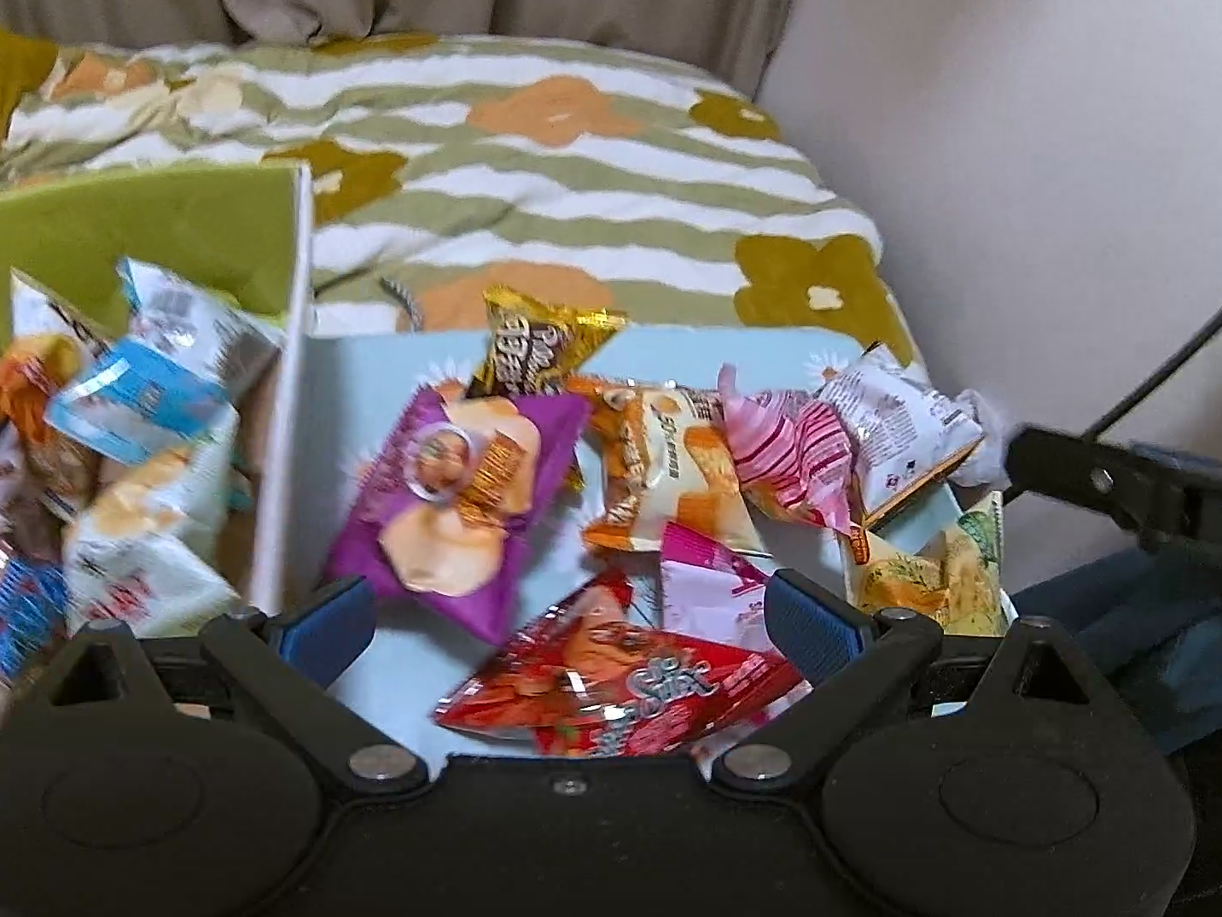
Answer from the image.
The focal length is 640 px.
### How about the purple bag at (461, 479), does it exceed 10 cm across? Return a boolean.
False

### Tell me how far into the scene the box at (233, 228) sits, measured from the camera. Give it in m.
It's roughly 0.314 m from the lens.

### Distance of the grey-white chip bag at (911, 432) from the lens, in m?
The camera is 0.346 m from the grey-white chip bag at (911, 432).

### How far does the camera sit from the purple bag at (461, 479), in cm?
26.4 cm.

